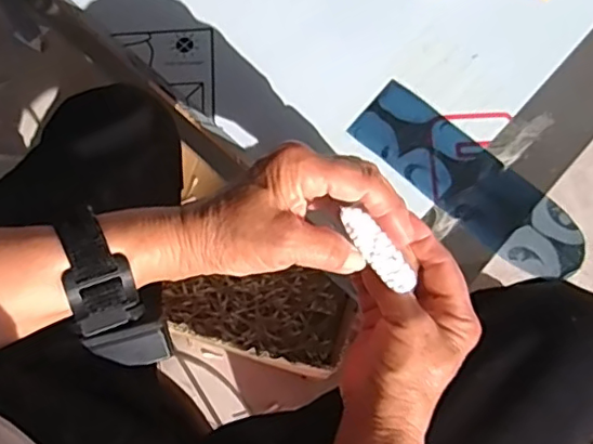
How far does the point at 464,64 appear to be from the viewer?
0.51 meters

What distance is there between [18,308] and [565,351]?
331mm

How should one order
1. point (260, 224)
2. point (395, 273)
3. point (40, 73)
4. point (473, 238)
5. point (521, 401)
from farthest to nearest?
point (40, 73)
point (473, 238)
point (521, 401)
point (395, 273)
point (260, 224)

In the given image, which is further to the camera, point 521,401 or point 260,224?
point 521,401

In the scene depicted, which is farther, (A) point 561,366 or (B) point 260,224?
(A) point 561,366

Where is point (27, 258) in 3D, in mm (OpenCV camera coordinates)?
(-135, 18, 302)

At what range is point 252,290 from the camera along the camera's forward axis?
2.878ft

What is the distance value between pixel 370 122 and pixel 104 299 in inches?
10.35

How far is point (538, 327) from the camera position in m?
0.42

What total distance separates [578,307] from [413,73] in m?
0.21

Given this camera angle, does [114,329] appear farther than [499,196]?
No

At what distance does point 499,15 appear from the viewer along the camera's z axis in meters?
0.52

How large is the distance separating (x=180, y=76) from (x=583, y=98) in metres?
0.32

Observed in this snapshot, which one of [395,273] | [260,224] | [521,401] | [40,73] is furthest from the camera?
[40,73]

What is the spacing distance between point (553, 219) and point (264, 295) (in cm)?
47.6

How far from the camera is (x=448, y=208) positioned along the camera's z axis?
0.48 meters

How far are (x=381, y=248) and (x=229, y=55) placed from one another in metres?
0.23

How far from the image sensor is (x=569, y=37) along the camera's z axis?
517mm

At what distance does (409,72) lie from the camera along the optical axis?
505mm

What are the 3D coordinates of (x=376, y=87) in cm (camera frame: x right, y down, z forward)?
(6.2, -10.8, 50.1)

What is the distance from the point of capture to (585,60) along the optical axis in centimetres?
51.3

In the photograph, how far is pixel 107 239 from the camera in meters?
0.32

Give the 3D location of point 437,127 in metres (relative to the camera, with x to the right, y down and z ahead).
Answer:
(0.110, -0.074, 0.495)
